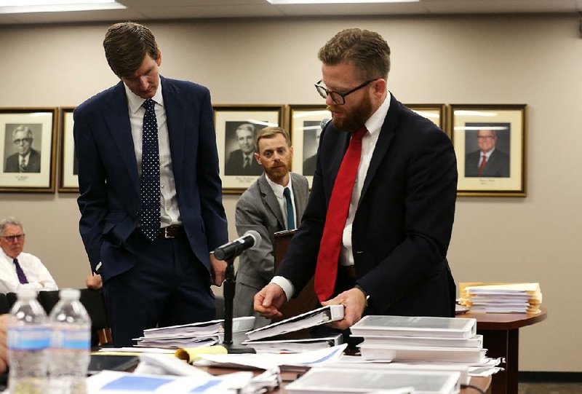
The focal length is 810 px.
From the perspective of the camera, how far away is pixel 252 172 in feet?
22.3

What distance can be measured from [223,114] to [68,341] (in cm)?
558

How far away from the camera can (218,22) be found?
6836 mm

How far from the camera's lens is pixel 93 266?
2.96 metres

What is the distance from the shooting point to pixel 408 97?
21.9 ft

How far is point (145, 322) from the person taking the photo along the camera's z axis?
2.87m

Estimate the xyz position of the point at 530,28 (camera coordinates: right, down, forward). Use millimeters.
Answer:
(1934, -1362, 6535)

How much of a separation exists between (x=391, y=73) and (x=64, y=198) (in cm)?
300

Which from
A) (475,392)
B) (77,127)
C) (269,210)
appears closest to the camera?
(475,392)

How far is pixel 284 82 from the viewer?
6793mm

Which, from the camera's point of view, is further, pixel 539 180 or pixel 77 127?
pixel 539 180

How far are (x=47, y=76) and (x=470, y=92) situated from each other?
11.9ft

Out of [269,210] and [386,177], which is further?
[269,210]

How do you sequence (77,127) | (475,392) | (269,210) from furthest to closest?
(269,210) → (77,127) → (475,392)

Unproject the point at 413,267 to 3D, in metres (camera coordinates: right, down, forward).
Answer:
(0.36, 0.21, 2.37)

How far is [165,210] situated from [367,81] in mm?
890

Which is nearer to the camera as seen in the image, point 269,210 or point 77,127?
point 77,127

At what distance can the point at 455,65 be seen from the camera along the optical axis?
21.7 feet

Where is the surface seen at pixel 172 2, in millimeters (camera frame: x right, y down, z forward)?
(-928, -1524, 6355)

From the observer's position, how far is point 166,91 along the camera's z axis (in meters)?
3.00

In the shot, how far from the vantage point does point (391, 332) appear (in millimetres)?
1890

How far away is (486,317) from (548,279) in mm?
2997

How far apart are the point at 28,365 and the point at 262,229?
328 cm
